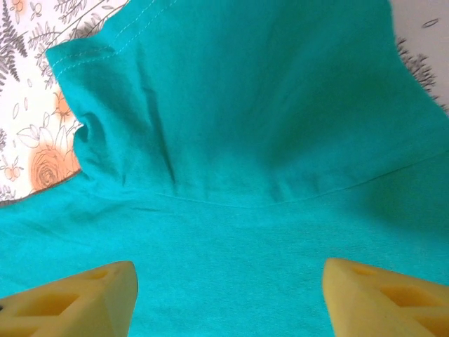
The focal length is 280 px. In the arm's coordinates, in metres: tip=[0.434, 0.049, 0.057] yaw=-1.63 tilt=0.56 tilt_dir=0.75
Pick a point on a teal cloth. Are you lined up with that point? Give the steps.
Teal cloth: pixel (261, 140)
Where the gripper would land: (264, 237)
Offset right in the picture ≈ -0.001 m
Offset up in the picture ≈ 0.046 m
Picture right, in the arm's axes = (cos(yaw), sin(yaw)) = (cos(-1.63), sin(-1.63)) = (-0.059, -0.998)
Picture up, in the arm's axes = (-sin(yaw), cos(yaw)) = (0.998, -0.059)
Move = offset right × picture right + offset up × picture up = -0.001 × (-0.059, -0.998) + 0.046 × (0.998, -0.059) = (0.046, -0.002) m
Target = tip + move = (0.434, 0.049) + (0.046, -0.002) = (0.480, 0.047) m
Length of the move = √(0.046² + (-0.002)²) = 0.046 m
Lined up (within 0.02 m)? 0.046 ≥ 0.02, so no
